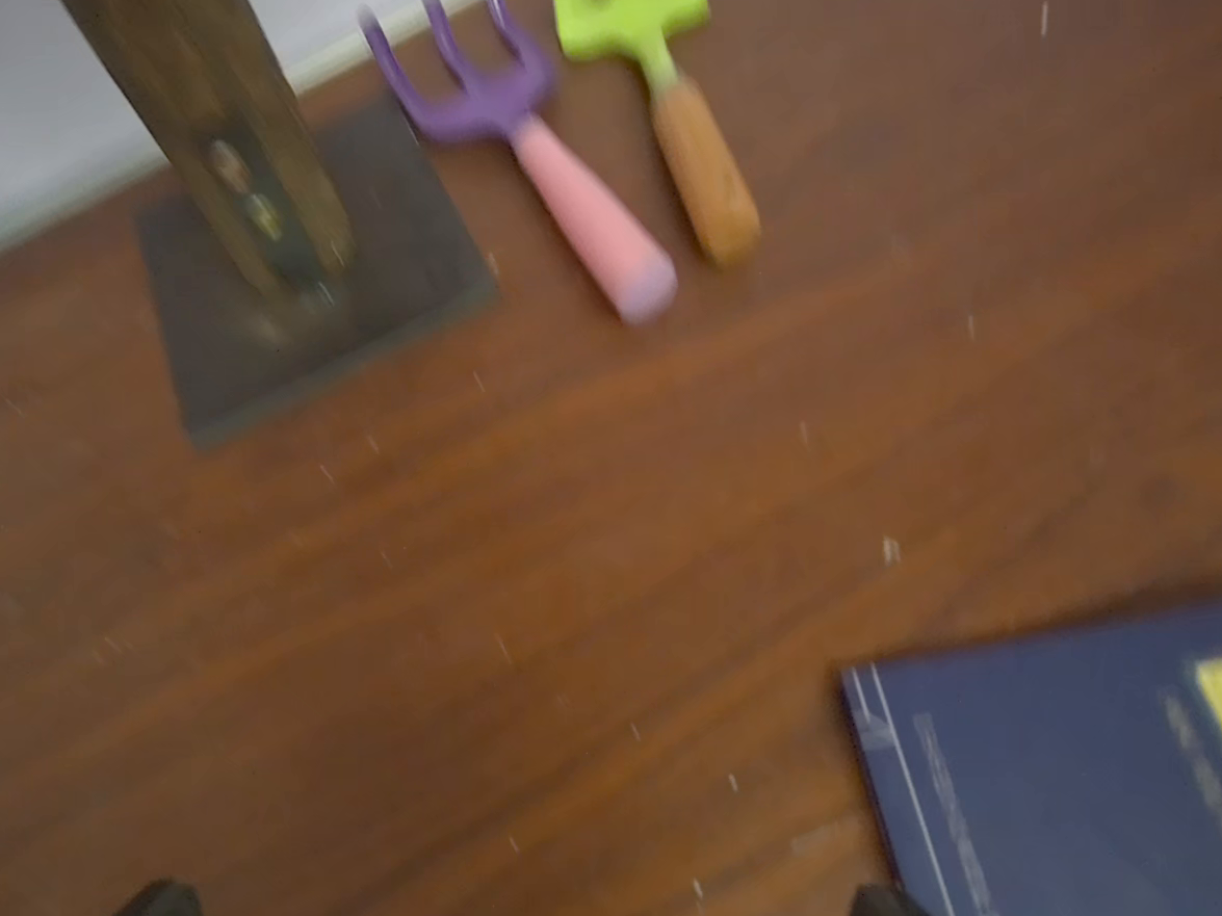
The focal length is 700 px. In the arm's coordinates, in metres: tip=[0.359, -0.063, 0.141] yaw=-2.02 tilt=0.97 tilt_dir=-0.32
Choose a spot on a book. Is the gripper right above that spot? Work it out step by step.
Book: pixel (1146, 853)
Going straight down, the gripper lands at: (607, 881)
Gap right in the picture ≈ 0.142 m
Gap up in the picture ≈ 0.005 m
Picture right, in the arm's axes = (cos(yaw), sin(yaw)) = (cos(-2.02), sin(-2.02)) = (-0.434, -0.901)
Picture up, in the arm's axes = (-sin(yaw), cos(yaw)) = (0.901, -0.434)
Move = gap right · picture right + gap up · picture up = 0.142 · (-0.434, -0.901) + 0.005 · (0.901, -0.434) = (-0.057, -0.130) m
Target = tip + move = (0.359, -0.063) + (-0.057, -0.130) = (0.302, -0.193) m
Distance to move = √((-0.057)² + (-0.130)²) = 0.142 m
Lined up (within 0.02 m)? 0.142 ≥ 0.02, so no
